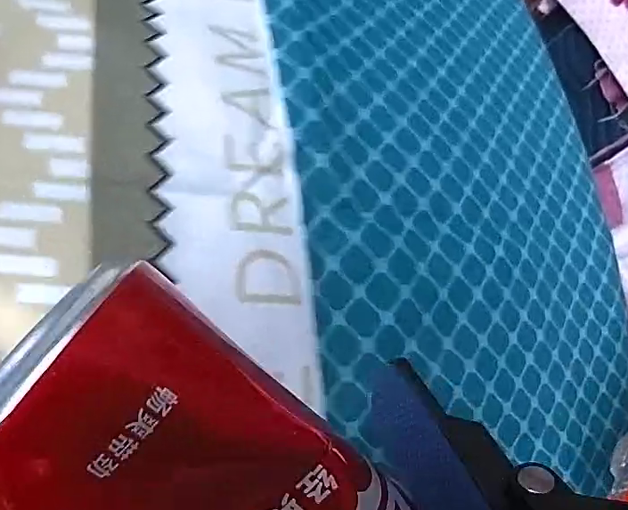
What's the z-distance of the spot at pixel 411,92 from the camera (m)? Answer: 0.211 meters.
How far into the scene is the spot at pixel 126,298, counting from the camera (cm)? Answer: 8.6 centimeters.
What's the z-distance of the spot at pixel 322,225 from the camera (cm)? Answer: 16.7 centimeters.
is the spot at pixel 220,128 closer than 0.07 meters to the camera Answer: No.
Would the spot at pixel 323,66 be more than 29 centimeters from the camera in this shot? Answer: No.
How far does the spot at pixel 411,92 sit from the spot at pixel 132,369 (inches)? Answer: 6.6 inches.
